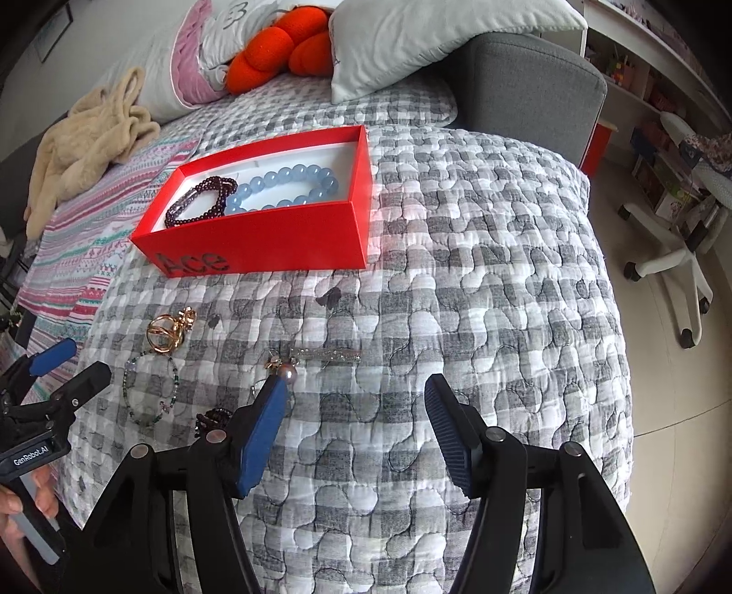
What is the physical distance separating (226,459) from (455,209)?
0.213 metres

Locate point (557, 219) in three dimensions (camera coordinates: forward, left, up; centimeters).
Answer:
(18.4, -16.9, 7.5)

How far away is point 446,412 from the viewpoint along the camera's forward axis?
0.285 ft

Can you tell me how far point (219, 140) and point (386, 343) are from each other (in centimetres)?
45.7

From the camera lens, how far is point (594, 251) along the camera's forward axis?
0.172 metres

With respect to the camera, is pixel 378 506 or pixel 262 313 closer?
pixel 378 506

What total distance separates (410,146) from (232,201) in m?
0.181

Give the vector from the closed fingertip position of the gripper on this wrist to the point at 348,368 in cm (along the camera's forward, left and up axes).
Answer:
(2.3, 0.6, 0.4)

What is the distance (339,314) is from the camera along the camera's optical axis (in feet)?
0.561

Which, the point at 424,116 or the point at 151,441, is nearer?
the point at 151,441

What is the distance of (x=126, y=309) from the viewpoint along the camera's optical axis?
0.661 feet

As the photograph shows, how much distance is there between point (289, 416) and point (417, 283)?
110mm

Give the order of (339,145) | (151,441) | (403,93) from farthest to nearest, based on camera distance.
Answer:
(403,93), (339,145), (151,441)

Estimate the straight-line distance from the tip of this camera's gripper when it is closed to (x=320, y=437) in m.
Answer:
0.038

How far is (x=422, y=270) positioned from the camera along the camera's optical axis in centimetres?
17.7

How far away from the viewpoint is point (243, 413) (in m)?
0.085

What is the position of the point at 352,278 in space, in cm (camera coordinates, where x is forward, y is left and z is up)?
(18.0, 0.3, 1.9)

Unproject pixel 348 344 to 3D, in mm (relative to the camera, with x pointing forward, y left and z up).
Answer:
(159, 5, -21)

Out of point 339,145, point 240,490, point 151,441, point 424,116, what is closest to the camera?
point 240,490

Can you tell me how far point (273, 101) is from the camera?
42.2 centimetres

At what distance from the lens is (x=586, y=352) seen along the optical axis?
134 millimetres

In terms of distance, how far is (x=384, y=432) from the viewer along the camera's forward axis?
0.132 meters

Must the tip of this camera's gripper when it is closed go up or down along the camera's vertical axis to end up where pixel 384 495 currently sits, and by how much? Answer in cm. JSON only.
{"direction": "down", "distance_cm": 5.6}

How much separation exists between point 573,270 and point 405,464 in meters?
0.175

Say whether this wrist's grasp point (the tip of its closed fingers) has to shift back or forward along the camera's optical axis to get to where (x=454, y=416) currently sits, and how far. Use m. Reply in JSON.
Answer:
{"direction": "back", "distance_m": 0.046}

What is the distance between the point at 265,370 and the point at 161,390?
3.43 inches

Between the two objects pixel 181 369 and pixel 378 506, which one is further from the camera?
pixel 181 369
